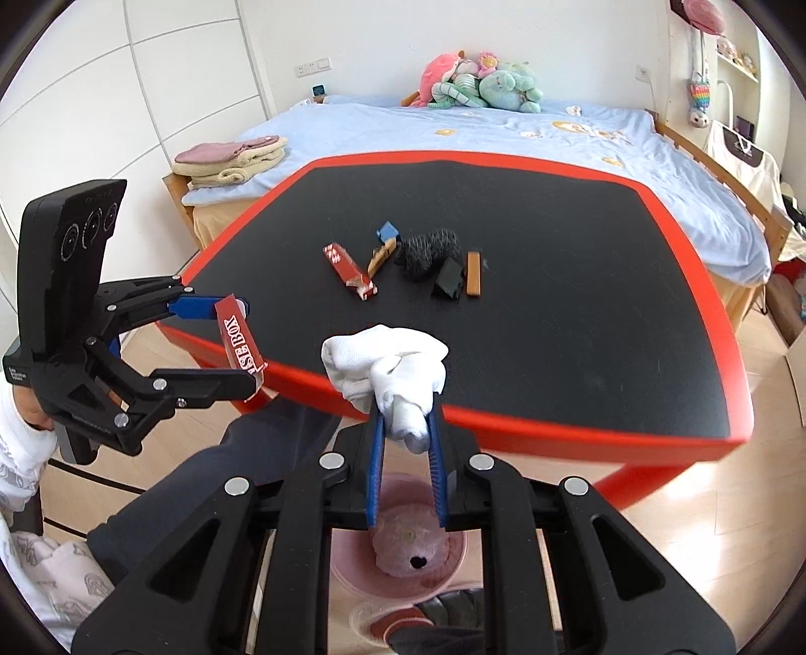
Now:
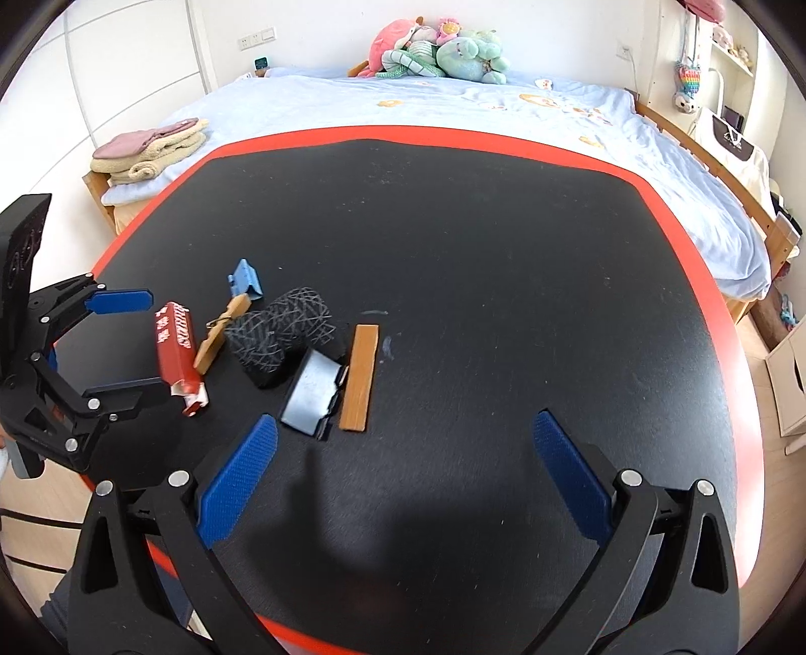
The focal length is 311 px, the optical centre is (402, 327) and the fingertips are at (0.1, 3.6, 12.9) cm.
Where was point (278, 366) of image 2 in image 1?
[428, 267]
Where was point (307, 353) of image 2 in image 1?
[446, 260]
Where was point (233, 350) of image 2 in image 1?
[407, 254]
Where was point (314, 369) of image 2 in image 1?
[451, 266]
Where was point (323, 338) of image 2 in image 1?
[455, 253]
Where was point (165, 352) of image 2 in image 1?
[341, 267]
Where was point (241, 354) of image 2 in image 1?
[413, 254]
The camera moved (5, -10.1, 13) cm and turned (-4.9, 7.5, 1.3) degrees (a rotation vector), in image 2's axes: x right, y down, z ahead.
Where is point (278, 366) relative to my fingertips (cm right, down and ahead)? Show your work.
Match in image 1: (428, 267)
Lens distortion: small
Without the rotation = (428, 267) rotated by (4.9, -7.5, -1.3) degrees = (386, 239)
Parallax in y = 239 - 366 = -127 px
Pixels from centre = 239 - 327 = -88 px
Depth = (focal length * move down - pixels from centre * move ahead) / parallax = (311 * (-10.1) - (-88) * 13) / (-127) = (-3141.1 - (-1144)) / (-127) = -1997.1 / (-127) = 15.7 cm
Right of the camera ≈ -6.7 cm
Down from the camera ≈ 2.1 cm
Offset = (right, down, depth) - fingertips = (-6.7, 2.1, 15.7) - (0.1, 3.6, 12.9) = (-6.8, -1.5, 2.8) cm
Between the fingers? no
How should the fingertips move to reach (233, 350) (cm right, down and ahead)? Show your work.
Match in image 1: (407, 254)
Lens distortion: too large to triangulate
Depth by eye ≈ 13.3 cm
Right of the camera ≈ -8.1 cm
Down from the camera ≈ 1.1 cm
Offset = (right, down, depth) - fingertips = (-8.1, 1.1, 13.3) - (0.1, 3.6, 12.9) = (-8.2, -2.5, 0.4) cm
Between the fingers? no
